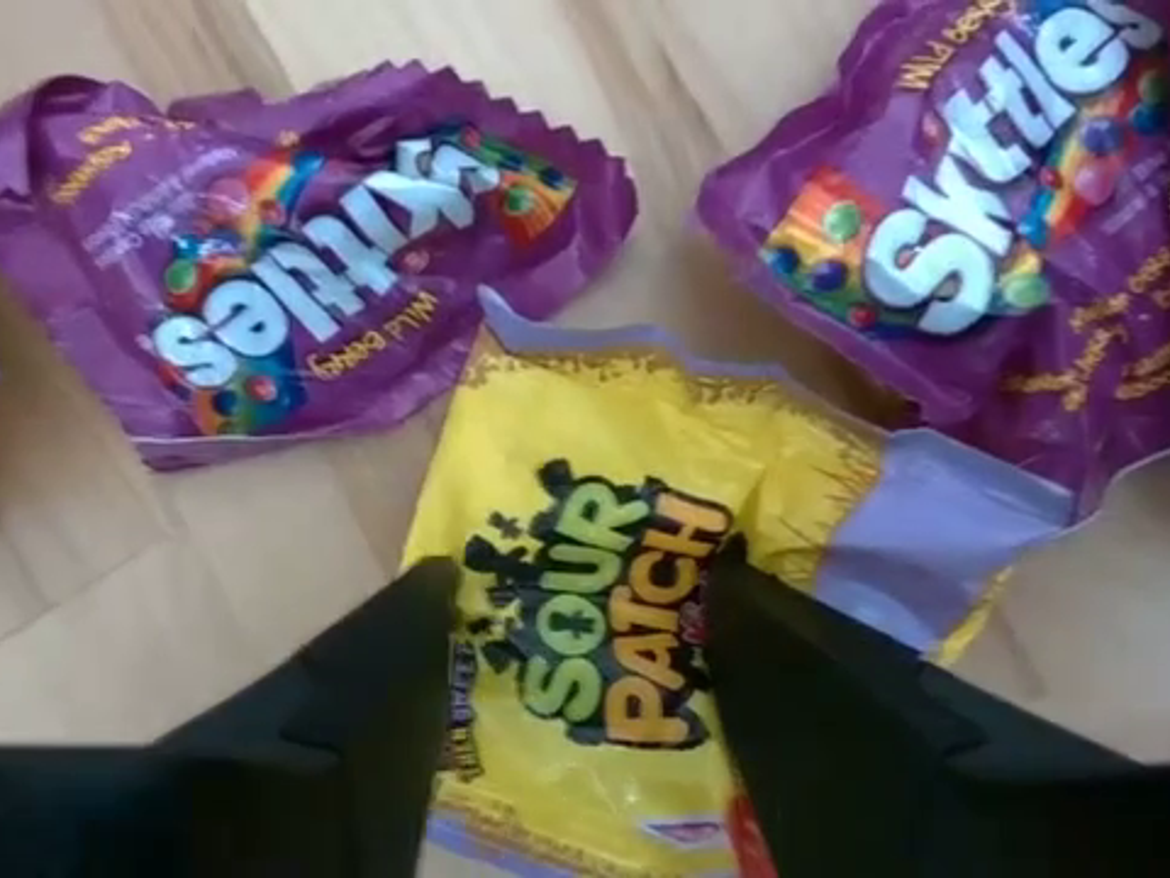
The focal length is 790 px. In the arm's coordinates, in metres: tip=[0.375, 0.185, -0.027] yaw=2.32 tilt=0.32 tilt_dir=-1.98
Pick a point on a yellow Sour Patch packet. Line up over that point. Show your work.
Yellow Sour Patch packet: pixel (615, 647)
Spot straight below the gripper: (579, 579)
Error right in the picture: about 0.004 m
Error up in the picture: about -0.004 m
Picture right, in the arm's axes = (cos(yaw), sin(yaw)) = (cos(2.32), sin(2.32)) = (-0.681, 0.732)
Picture up, in the arm's axes = (-sin(yaw), cos(yaw)) = (-0.732, -0.681)
Move = error right * picture right + error up * picture up = 0.004 * (-0.681, 0.732) + (-0.004) * (-0.732, -0.681) = (0.000, 0.006) m
Target = tip + move = (0.375, 0.185) + (0.000, 0.006) = (0.375, 0.191) m
Distance to move = sqrt(0.000^2 + 0.006^2) = 0.006 m
Lined up already (within 0.02 m)? 0.006 < 0.02, so yes
